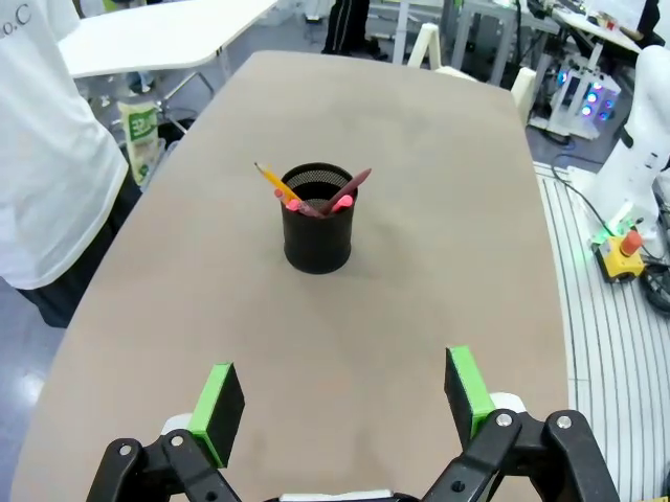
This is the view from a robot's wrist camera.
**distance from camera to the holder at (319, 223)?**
0.371 m

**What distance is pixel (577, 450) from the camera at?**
0.076 m

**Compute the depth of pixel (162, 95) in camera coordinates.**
2.211 m

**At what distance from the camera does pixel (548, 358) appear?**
0.392 m

